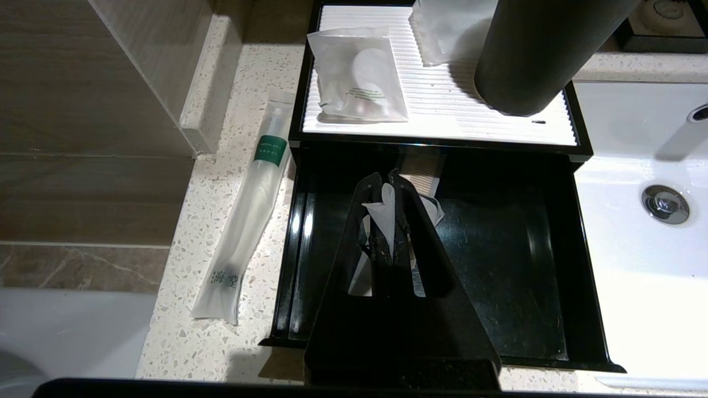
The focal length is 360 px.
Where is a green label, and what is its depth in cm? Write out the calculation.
Location: (271, 150)
Endpoints: (256, 146), (283, 152)
Size in the image = √((283 − 256)² + (152 − 146)²) = 28 px
Real size ≈ 2.4 cm
Distance = focal length × real size ÷ size in the image = 360 × 2.4 ÷ 28 = 30.9 cm
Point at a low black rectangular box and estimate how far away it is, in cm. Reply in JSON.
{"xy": [497, 265], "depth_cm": 26.9}
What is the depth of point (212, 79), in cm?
32.3
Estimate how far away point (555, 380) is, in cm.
24.6
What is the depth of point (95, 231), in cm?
56.6
